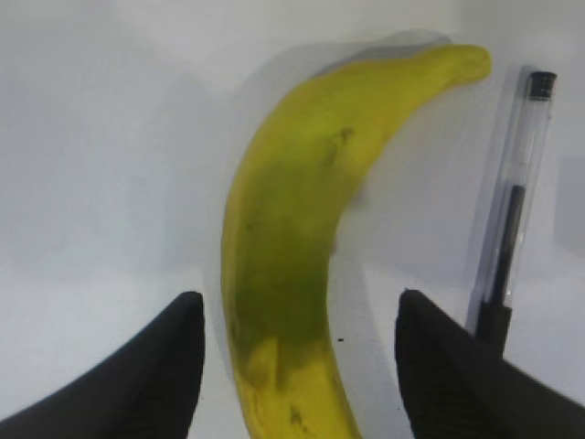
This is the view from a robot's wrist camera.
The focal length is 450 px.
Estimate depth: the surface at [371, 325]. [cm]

16.6

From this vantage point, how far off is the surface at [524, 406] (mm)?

69

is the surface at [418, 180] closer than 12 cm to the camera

no

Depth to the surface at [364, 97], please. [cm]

12.7

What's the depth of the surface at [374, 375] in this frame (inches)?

6.6

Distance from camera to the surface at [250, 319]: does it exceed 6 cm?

yes

